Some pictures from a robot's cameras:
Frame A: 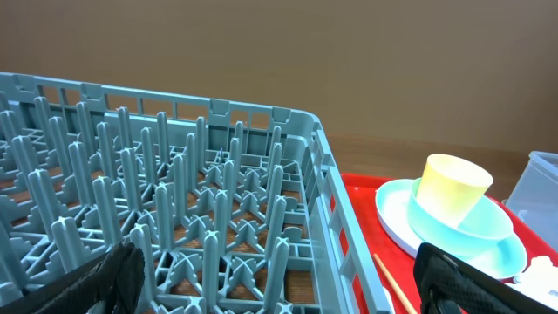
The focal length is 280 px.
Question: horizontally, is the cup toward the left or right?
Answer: right

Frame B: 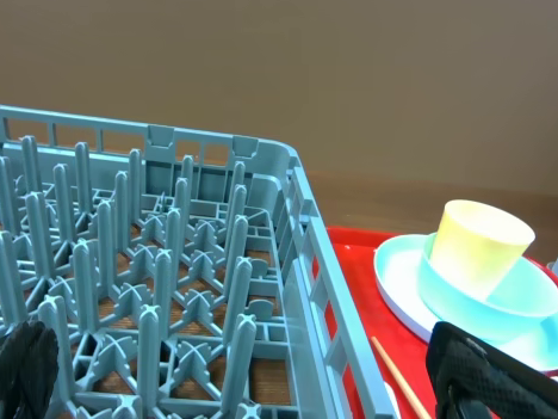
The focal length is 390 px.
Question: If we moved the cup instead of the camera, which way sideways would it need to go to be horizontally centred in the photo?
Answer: left

